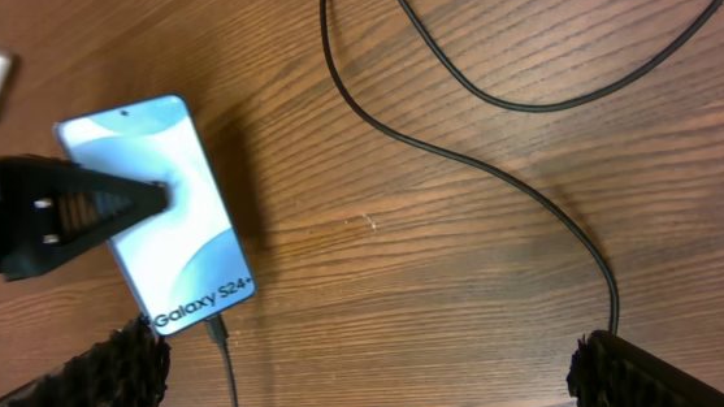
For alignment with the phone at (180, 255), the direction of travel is left.
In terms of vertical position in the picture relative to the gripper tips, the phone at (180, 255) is further up.
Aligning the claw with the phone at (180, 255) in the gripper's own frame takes 0.139 m left and 0.086 m down.
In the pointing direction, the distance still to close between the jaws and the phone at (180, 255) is 0.173 m.
